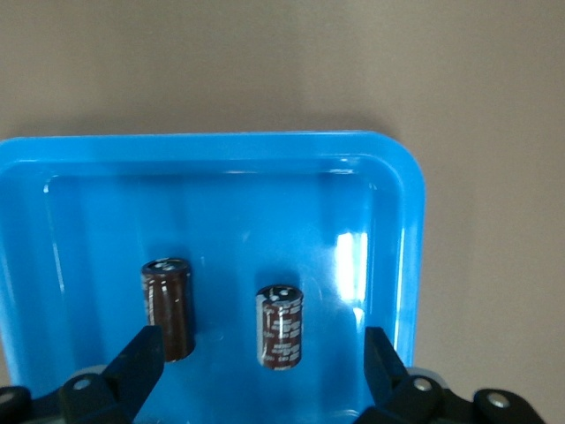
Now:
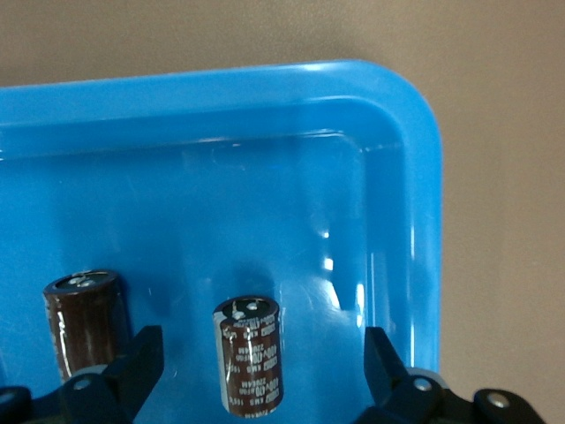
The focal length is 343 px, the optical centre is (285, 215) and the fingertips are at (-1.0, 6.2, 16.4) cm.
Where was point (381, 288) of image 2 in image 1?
[377, 288]
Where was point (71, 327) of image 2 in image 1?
[158, 297]
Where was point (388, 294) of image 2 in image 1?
[382, 293]
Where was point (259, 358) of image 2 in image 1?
[287, 328]
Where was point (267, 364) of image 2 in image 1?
[293, 333]
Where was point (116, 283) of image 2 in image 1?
[188, 270]
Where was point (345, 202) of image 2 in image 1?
[355, 222]
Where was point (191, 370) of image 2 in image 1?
[235, 335]
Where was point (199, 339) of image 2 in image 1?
[244, 313]
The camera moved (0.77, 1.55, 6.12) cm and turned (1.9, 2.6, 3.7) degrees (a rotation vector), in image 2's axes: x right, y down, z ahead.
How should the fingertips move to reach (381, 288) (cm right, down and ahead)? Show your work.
In image 1: (377, 288)
Lens distortion: small
Corrected for the turn = (377, 288) rotated by (-1.9, -2.6, -3.7) degrees = (366, 293)
Shift in x = 366 - 381 = -15 px
Pixels from centre = 366 - 285 = 81 px
Depth = (focal length * move right - pixels from centre * move ahead) / shift = (343 * 0.77 - 81 * 6.12) / (-15) = (264.11 - 495.72) / (-15) = -231.61 / (-15) = 15.4 cm
Right of the camera = (x - centre x) * depth / focal length = (381 - 285) * 15.4 / 343 = 4.3 cm
Down from the camera = (y - centre y) * depth / focal length = (288 - 215) * 15.4 / 343 = 3.3 cm
Offset = (right, down, depth) - fingertips = (4.3, 3.3, 15.4) - (-1.0, 6.2, 16.4) = (5.3, -2.9, -1.0) cm
Between the fingers? no
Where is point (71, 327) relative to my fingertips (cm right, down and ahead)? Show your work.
In image 1: (158, 297)
Lens distortion: small
Corrected for the turn = (158, 297) rotated by (-1.9, -2.6, -3.7) degrees = (145, 319)
Shift in x = 145 - 71 = 74 px
Pixels from centre = 145 - 285 = -140 px
Depth = (focal length * move right - pixels from centre * move ahead) / shift = (343 * 0.77 - (-140) * 6.12) / 74 = (264.11 - (-856.8)) / 74 = 1120.91 / 74 = 15.1 cm
Right of the camera = (x - centre x) * depth / focal length = (71 - 285) * 15.1 / 343 = -9.4 cm
Down from the camera = (y - centre y) * depth / focal length = (327 - 215) * 15.1 / 343 = 4.9 cm
Offset = (right, down, depth) - fingertips = (-9.4, 4.9, 15.1) - (-1.0, 6.2, 16.4) = (-8.4, -1.3, -1.3) cm
Between the fingers? no
